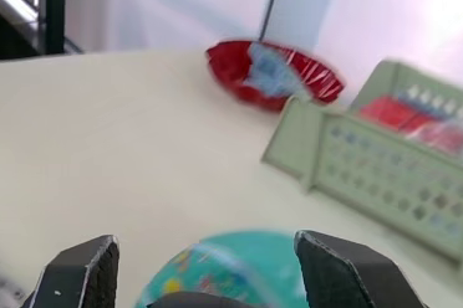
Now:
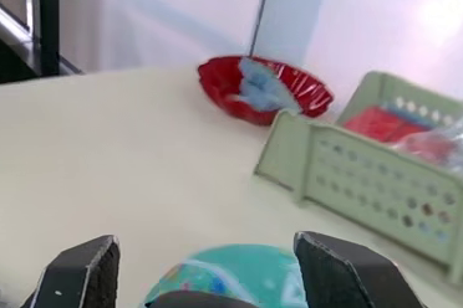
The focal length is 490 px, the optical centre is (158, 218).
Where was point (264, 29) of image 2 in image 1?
[275, 14]
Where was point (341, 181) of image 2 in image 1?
[352, 171]
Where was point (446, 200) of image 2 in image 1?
[459, 193]
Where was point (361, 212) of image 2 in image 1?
[371, 203]
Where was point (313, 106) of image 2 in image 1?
[323, 93]
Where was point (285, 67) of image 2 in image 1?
[296, 54]
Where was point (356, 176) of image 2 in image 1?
[367, 166]
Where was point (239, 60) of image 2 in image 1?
[249, 45]
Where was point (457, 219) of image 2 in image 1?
out of view
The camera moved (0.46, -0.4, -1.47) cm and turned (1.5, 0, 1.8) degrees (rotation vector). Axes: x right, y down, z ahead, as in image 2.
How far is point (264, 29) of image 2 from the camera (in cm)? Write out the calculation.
In image 1: (275, 14)
Lens distortion: small
With the camera's turn undone = (275, 14) rotated by (-1.5, 0, -1.8) degrees = (268, 25)
Disparity in x = 268 - 264 = 4 px, too small to triangulate
Depth ≈ 102.6 cm
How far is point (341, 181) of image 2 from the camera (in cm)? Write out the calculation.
In image 1: (352, 171)
Lens distortion: small
With the camera's turn undone = (352, 171) rotated by (-1.5, 0, -1.8) degrees = (350, 178)
Disparity in x = 350 - 341 = 9 px, too small to triangulate
Depth ≈ 57.8 cm
